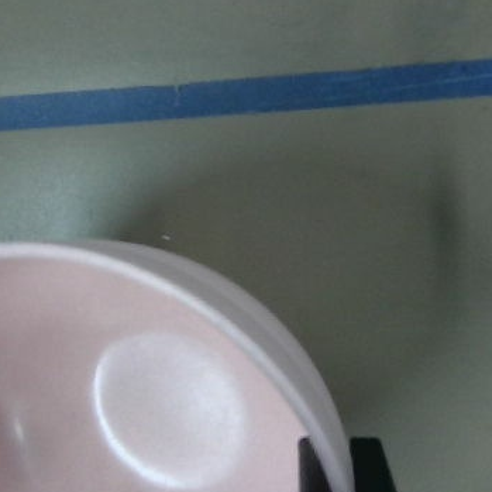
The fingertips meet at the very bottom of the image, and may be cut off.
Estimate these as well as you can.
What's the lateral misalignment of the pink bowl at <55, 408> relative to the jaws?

left: 0.082 metres

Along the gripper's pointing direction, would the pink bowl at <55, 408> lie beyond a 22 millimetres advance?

yep

